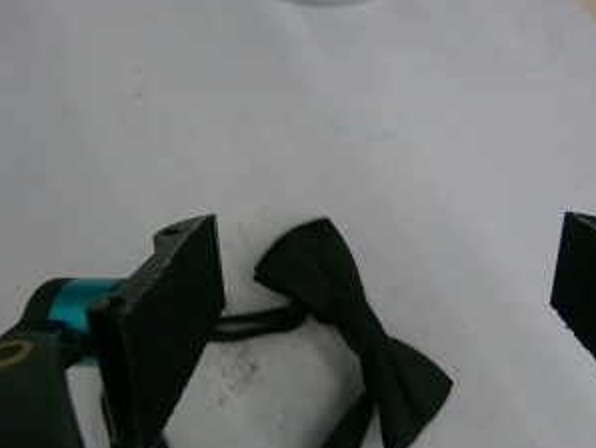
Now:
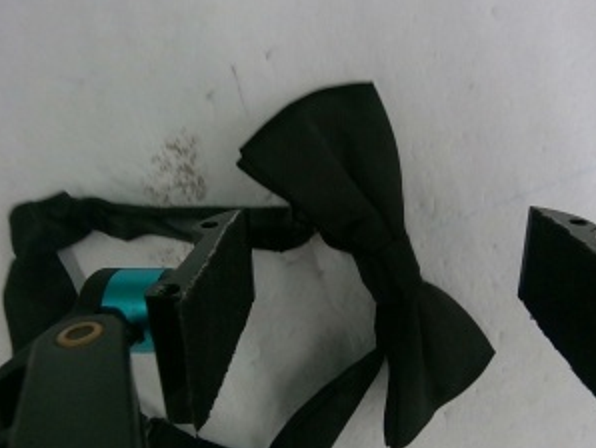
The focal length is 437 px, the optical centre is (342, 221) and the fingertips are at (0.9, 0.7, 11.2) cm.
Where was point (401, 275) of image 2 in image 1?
[371, 333]
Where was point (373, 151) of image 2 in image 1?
[337, 257]
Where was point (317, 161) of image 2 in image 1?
[302, 269]
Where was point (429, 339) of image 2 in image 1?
[403, 378]
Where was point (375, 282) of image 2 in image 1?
[355, 343]
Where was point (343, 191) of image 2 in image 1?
[322, 285]
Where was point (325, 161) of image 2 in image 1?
[307, 268]
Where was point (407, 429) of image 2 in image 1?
[398, 443]
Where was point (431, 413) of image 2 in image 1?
[416, 432]
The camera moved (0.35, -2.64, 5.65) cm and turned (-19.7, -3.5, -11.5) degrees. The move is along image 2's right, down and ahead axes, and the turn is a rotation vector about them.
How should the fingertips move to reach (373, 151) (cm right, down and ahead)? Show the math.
Same point in image 1: (337, 257)
Lens distortion: small
Corrected for the turn = (337, 257) rotated by (19.7, 3.5, 11.5) degrees = (372, 106)
Parallax in y = 106 − 151 = -45 px
Pixels from centre = 106 − 221 = -115 px
Depth = (focal length × move down − pixels from centre × move ahead) ÷ parallax = (437 × (-2.64) − (-115) × 5.65) ÷ (-45) = (-1153.68 − (-649.75)) ÷ (-45) = -503.93 ÷ (-45) = 11.2 cm
Right of the camera = (x − centre x) × depth ÷ focal length = (373 − 342) × 11.2 ÷ 437 = 0.8 cm
Down from the camera = (y − centre y) × depth ÷ focal length = (151 − 221) × 11.2 ÷ 437 = -1.8 cm
Offset = (right, down, depth) − fingertips = (0.8, -1.8, 11.2) − (0.9, 0.7, 11.2) = (-0.1, -2.5, 0.0) cm
Between the fingers? no
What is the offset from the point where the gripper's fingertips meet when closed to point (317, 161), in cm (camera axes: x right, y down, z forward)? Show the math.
Same point in image 1: (302, 269)
Lens distortion: small
Corrected for the turn = (302, 269) rotated by (19.7, 3.5, 11.5) degrees = (335, 111)
Parallax in y = 111 − 161 = -50 px
Pixels from centre = 111 − 221 = -110 px
Depth = (focal length × move down − pixels from centre × move ahead) ÷ parallax = (437 × (-2.64) − (-110) × 5.65) ÷ (-50) = (-1153.68 − (-621.5)) ÷ (-50) = -532.18 ÷ (-50) = 10.6 cm
Right of the camera = (x − centre x) × depth ÷ focal length = (317 − 342) × 10.6 ÷ 437 = -0.6 cm
Down from the camera = (y − centre y) × depth ÷ focal length = (161 − 221) × 10.6 ÷ 437 = -1.5 cm
Offset = (right, down, depth) − fingertips = (-0.6, -1.5, 10.6) − (0.9, 0.7, 11.2) = (-1.5, -2.2, -0.6) cm
Between the fingers? no
